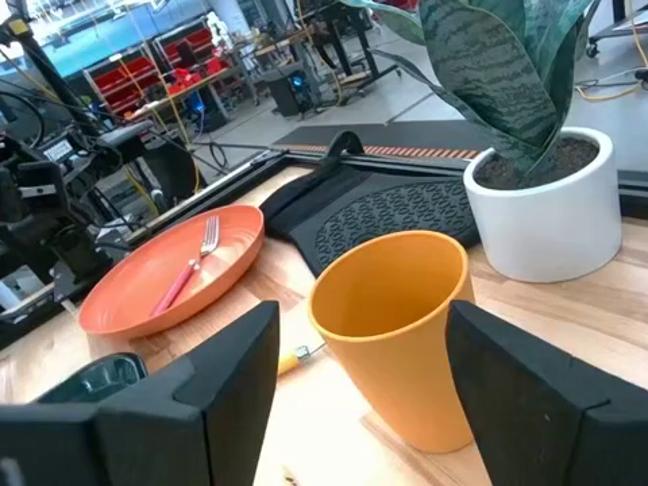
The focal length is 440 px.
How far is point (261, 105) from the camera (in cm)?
443.4
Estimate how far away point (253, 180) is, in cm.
77.4
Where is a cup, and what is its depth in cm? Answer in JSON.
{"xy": [382, 294], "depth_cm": 24.6}
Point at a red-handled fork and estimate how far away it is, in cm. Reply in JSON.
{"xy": [212, 227], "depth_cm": 62.1}
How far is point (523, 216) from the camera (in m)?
0.28
